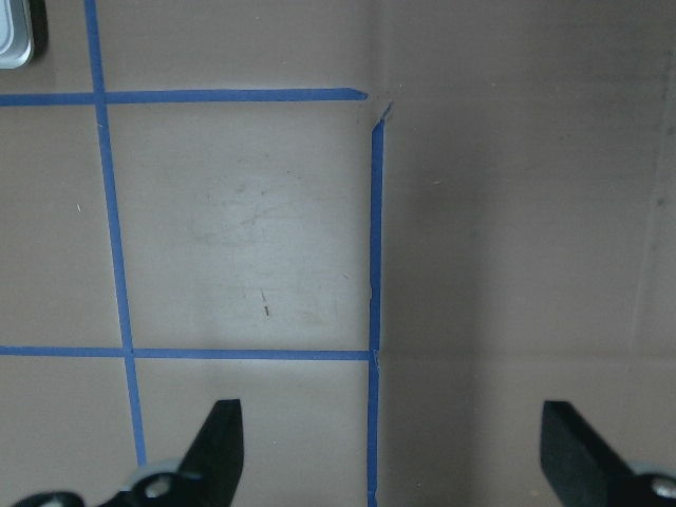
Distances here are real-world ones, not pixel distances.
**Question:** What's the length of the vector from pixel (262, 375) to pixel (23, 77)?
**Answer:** Around 33.3cm, point to point.

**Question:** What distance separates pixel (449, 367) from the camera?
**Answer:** About 46.5cm from the camera.

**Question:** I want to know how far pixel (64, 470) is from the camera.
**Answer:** About 51.1cm.

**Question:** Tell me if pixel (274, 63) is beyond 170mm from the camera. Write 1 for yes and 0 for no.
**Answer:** 1

